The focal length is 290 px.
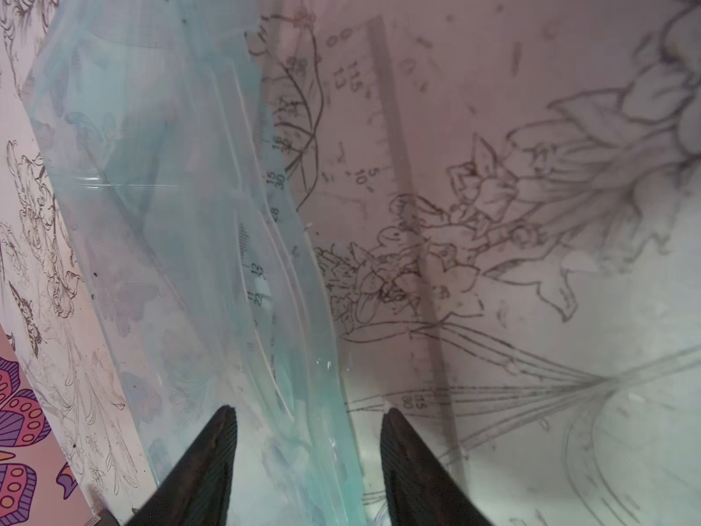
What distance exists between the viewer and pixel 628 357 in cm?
7.7

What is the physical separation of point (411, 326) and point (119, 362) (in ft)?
0.748

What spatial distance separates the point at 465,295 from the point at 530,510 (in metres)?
0.064

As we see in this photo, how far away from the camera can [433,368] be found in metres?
0.098

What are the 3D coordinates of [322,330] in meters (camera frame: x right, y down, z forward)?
(-0.012, 0.024, 0.113)

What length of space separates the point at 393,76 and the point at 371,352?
0.080 m

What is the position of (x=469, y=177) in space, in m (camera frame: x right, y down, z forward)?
(0.029, -0.021, 0.080)

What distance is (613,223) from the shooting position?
72 mm

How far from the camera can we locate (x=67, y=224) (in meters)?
0.187

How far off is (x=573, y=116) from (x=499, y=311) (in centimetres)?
4.5

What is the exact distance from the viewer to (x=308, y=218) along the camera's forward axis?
102 mm

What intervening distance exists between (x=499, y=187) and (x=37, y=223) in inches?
12.83

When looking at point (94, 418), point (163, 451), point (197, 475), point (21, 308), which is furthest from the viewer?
point (21, 308)

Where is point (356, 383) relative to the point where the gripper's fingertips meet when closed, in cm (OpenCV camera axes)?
(1.5, -0.7, 1.7)

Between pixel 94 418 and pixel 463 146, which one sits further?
pixel 94 418

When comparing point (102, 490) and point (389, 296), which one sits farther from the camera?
point (102, 490)

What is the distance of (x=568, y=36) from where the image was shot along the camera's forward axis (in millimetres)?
66

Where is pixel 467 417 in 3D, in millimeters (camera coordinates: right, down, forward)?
(35, 45, 98)

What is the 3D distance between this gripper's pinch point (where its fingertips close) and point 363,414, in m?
0.027

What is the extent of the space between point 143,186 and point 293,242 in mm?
94

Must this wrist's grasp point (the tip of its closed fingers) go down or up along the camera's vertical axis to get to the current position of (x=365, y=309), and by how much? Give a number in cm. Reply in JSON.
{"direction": "up", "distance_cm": 3.4}

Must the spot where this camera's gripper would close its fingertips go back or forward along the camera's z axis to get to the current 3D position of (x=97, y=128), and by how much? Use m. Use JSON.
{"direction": "forward", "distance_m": 0.047}

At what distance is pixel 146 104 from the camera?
0.121 m

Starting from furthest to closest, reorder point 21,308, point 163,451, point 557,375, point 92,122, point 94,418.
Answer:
point 21,308 > point 94,418 > point 163,451 > point 92,122 > point 557,375

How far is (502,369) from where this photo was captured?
0.089 m

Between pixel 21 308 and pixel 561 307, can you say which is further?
pixel 21 308

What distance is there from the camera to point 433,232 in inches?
3.43
